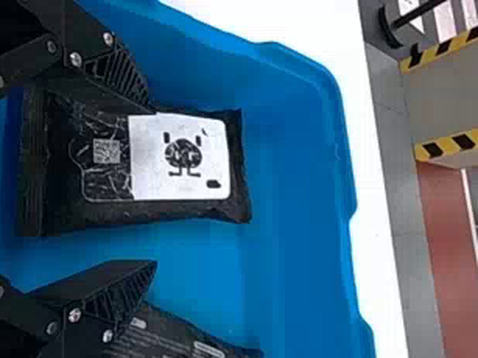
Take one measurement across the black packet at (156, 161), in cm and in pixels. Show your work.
Real size ≈ 12.9 cm
Endpoints: (21, 161), (243, 161)
Size in the image = 243 - 21 = 222 px
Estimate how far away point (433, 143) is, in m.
2.132
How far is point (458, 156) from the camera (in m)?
2.177
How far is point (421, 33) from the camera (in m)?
2.694
